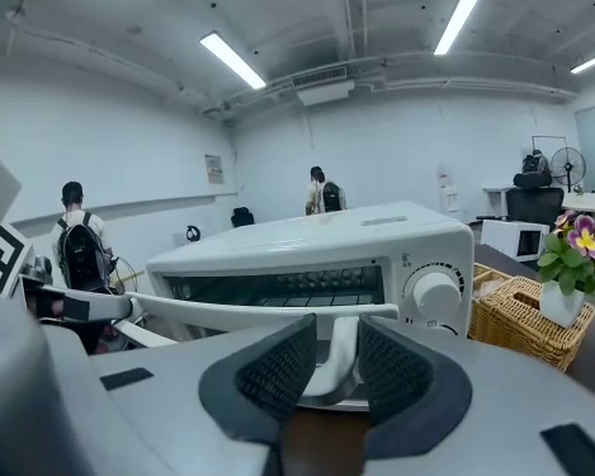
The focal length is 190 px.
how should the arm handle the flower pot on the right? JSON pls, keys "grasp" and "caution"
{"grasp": "hold the white pot by its sides, gently, and keep it upright", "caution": "don't squeeze the flowers or leaves, and avoid bumping the basket next to it"}
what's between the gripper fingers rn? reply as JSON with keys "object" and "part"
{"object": "white toaster oven", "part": "door handle"}
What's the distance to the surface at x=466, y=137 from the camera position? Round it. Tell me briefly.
234 cm, roughly.
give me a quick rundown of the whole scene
A gripper is working at a white countertop appliance in a large white-walled room with strip lights on the ceiling. To the right are a woven basket, a potted plant with flowers, another white appliance and a standing fan. Two people wearing dark backpack-like gear are further back, one on the left and one near the middle.
